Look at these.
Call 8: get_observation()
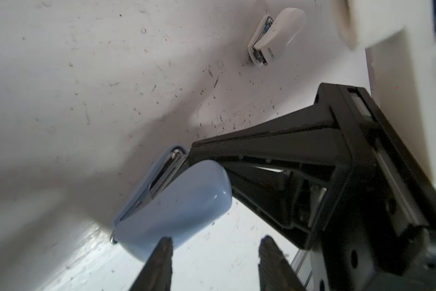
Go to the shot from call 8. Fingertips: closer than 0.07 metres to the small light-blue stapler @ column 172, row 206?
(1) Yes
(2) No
(1) Yes
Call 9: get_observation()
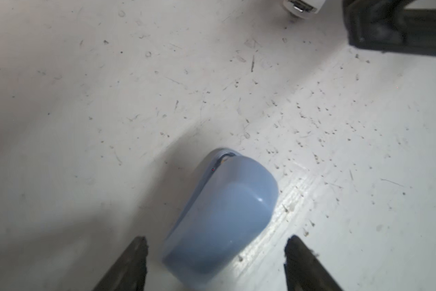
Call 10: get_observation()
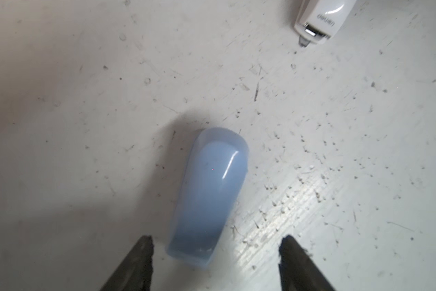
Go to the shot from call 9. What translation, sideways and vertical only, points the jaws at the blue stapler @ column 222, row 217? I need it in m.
0.003 metres right, 0.019 metres up
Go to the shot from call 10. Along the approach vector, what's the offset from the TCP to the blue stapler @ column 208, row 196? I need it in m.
0.014 metres
